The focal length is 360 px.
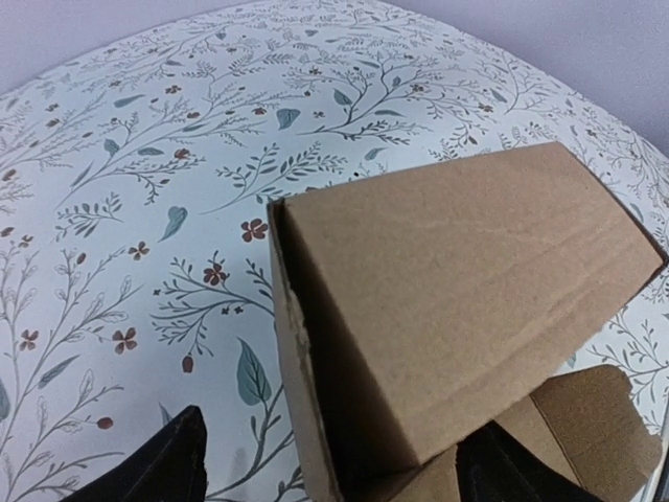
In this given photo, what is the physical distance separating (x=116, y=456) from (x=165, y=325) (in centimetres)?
6.8

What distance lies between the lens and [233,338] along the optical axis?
159 millimetres

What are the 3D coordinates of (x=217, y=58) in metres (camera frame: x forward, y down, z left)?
(0.347, -0.210, 0.127)

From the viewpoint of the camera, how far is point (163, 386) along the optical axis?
140 mm

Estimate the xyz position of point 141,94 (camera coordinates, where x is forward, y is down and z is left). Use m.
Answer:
(0.290, -0.146, 0.183)

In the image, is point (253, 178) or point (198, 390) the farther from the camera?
point (253, 178)

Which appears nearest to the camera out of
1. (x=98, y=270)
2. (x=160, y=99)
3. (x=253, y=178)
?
(x=98, y=270)

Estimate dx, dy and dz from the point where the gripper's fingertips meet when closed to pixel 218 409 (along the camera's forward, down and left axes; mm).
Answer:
(45, 18, 49)

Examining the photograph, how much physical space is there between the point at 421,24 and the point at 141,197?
0.530m

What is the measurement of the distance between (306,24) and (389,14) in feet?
0.598

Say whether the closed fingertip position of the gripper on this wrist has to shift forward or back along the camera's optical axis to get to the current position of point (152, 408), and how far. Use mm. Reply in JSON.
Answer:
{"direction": "forward", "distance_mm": 40}

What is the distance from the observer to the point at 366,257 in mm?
68

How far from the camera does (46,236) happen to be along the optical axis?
180 millimetres

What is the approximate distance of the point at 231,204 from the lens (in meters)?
0.211

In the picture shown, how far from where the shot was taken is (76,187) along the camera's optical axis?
209 mm

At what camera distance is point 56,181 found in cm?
21.1

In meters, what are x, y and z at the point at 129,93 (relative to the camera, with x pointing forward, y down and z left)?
(0.291, -0.150, 0.200)

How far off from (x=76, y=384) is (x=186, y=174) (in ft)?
0.489

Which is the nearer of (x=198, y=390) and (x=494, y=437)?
(x=494, y=437)

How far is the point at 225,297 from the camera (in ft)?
0.564

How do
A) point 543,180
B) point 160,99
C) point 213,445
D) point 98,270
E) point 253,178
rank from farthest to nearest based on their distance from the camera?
point 160,99
point 253,178
point 98,270
point 213,445
point 543,180

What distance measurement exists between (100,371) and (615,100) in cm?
71.5

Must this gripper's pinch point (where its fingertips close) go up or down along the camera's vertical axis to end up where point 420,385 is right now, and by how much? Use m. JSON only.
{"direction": "up", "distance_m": 0.030}

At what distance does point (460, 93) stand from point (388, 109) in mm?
108

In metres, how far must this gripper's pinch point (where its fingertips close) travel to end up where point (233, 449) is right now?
0.063

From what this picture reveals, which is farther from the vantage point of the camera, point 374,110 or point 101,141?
point 374,110

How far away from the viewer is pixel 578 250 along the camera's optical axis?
0.076 metres
